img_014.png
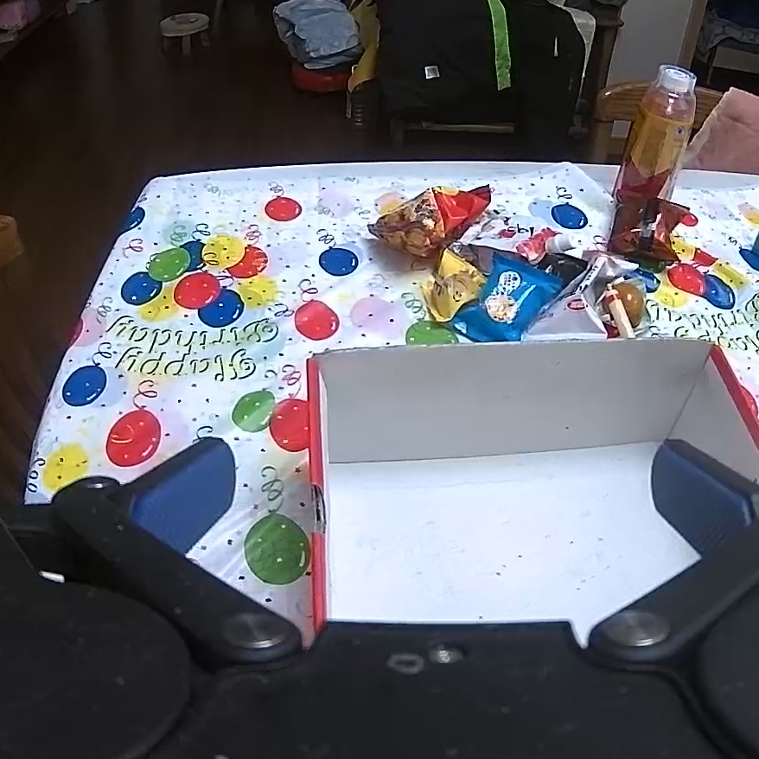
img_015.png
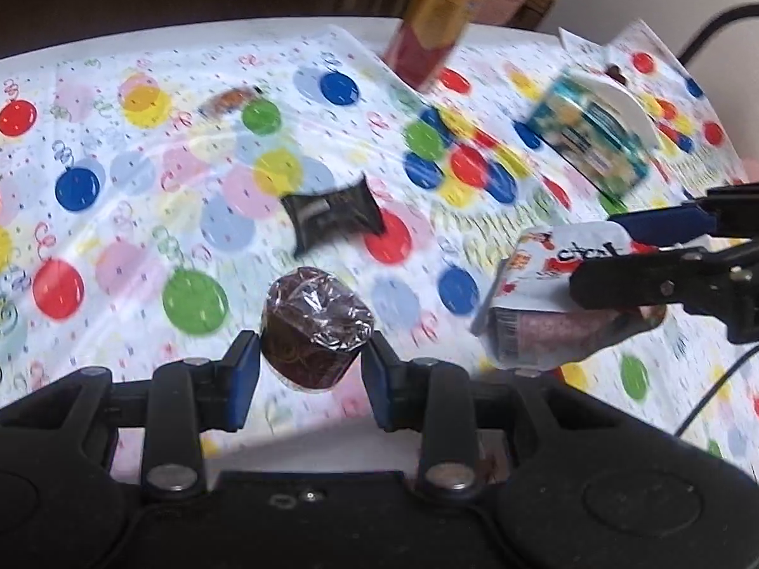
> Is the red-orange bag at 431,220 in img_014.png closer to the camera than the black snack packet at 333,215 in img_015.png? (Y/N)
N.
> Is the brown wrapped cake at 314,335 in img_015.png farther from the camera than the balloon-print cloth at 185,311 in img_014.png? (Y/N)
N.
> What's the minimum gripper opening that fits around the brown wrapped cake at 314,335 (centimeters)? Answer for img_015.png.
3.5 centimeters.
